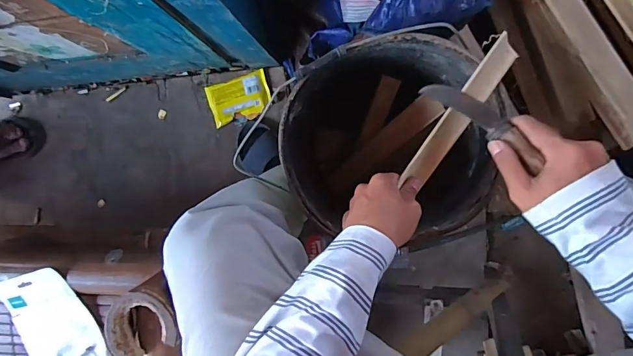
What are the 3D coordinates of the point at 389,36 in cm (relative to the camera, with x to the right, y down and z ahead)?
(9.6, -18.5, 50.3)

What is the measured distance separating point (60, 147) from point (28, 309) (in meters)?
0.459

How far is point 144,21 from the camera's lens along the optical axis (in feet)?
1.949

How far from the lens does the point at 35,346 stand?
0.631 m

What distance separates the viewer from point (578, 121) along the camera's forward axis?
0.678 m

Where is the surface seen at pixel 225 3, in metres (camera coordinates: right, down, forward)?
(-0.129, -0.246, 0.542)

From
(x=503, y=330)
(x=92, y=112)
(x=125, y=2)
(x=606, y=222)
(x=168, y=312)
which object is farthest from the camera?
(x=92, y=112)

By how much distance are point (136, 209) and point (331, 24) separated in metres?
0.631

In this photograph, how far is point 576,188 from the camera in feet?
1.137

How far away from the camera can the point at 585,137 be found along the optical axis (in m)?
0.729

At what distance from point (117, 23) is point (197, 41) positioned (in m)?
0.142

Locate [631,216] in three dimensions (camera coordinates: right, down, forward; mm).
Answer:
(284, 34, 347)

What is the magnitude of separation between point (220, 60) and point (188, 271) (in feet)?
1.819

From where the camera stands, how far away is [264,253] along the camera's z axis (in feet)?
1.412

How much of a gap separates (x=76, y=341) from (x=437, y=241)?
0.724 meters

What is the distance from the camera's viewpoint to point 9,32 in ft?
2.020

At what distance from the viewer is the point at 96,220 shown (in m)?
0.931

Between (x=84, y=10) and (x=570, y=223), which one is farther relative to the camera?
(x=84, y=10)

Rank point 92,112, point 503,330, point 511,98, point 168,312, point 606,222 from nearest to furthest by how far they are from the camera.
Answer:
point 606,222, point 168,312, point 503,330, point 511,98, point 92,112

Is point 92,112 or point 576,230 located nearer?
point 576,230

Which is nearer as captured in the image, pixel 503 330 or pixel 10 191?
pixel 503 330

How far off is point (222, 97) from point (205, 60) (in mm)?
116

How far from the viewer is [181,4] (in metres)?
0.534
